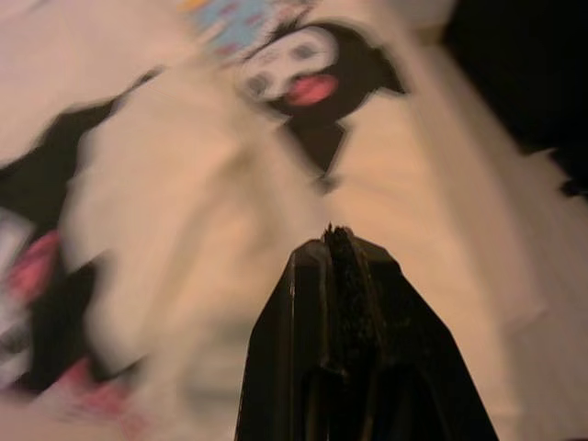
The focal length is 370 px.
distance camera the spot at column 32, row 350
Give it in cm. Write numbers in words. nineteen centimetres
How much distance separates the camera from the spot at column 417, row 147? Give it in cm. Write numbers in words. thirty centimetres
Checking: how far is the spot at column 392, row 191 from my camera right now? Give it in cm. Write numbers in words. twenty-eight centimetres
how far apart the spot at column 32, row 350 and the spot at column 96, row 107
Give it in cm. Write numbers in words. fourteen centimetres
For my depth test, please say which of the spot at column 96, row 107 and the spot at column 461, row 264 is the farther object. the spot at column 461, row 264
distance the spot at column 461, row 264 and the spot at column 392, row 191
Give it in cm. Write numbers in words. seven centimetres
